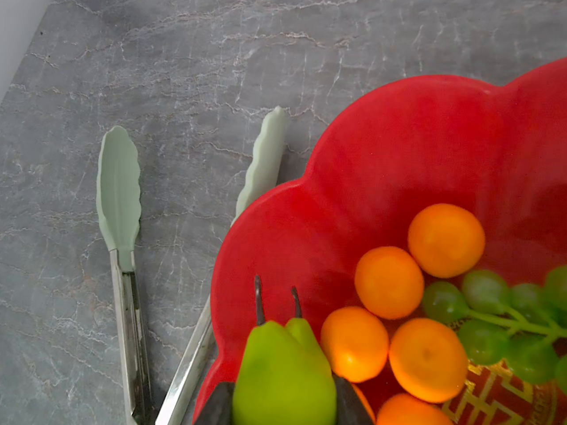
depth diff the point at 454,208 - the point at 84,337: -96 mm
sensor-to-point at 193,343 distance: 177 mm
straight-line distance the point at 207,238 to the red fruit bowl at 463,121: 167 mm
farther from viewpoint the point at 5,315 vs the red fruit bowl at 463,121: the point at 5,315
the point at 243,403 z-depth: 77 mm
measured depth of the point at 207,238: 216 mm
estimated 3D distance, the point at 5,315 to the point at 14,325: 18 mm
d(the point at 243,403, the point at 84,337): 222 mm
